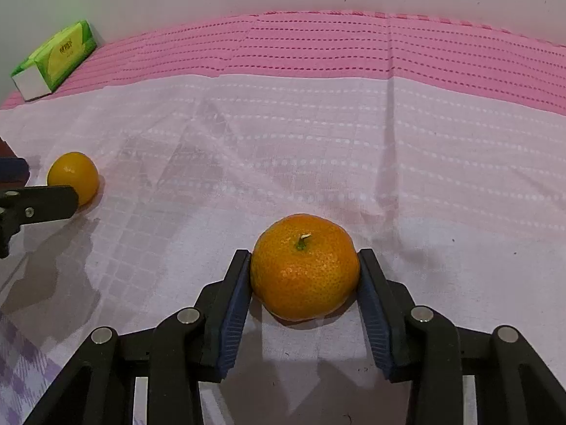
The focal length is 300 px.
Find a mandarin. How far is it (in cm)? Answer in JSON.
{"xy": [304, 274], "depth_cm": 9.3}
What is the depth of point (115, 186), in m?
0.169
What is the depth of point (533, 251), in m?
0.113
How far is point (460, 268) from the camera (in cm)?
10.9
